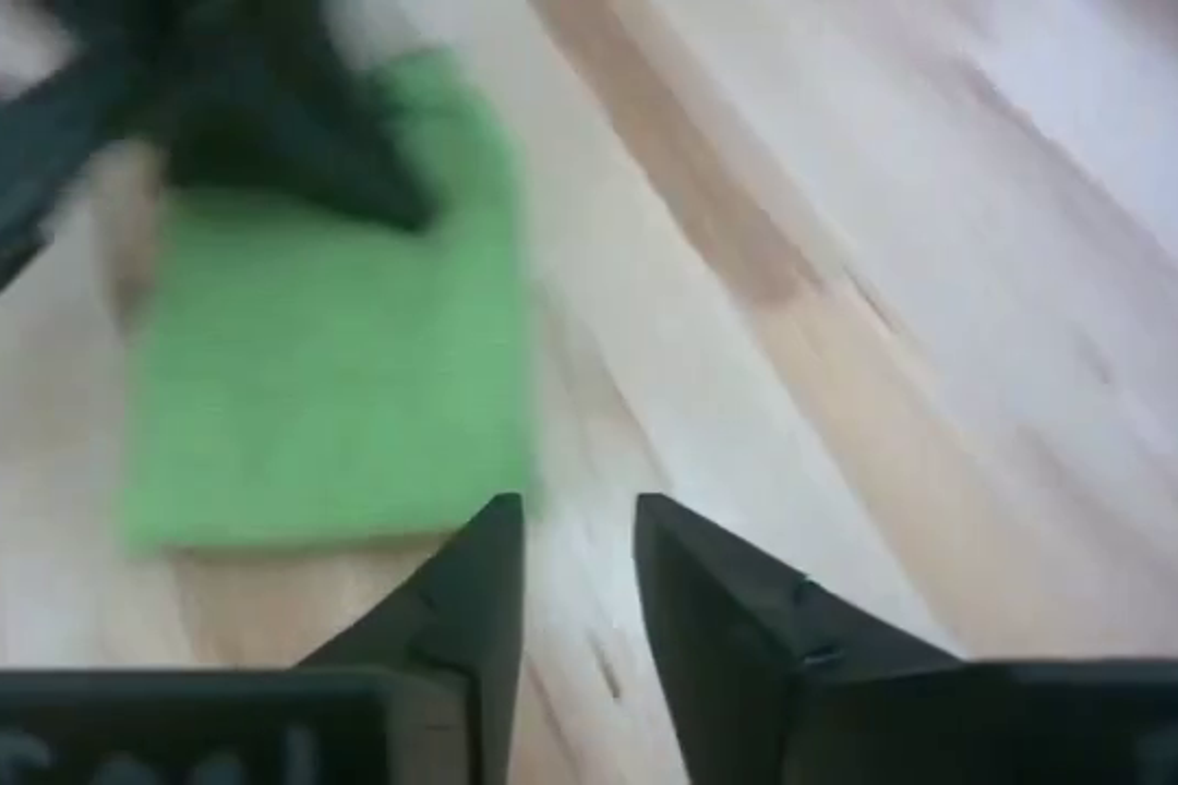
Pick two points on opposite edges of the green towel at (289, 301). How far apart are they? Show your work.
Physical span ≈ 11.6 cm
Endpoints: (149, 306), (524, 295)
Span in pixels = sqrt((524 - 149)^2 + (306 - 295)^2) = 375 px
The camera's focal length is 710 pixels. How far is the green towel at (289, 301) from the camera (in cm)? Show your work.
Depth = focal length * physical span / span in pixels = 710 * 11.6 / 375 = 22.0 cm
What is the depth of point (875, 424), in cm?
19.9
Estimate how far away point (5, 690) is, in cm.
3.4
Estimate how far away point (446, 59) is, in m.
0.262
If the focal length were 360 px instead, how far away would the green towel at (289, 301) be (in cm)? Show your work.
Depth = focal length * physical span / span in pixels = 360 * 11.6 / 375 = 11.1 cm
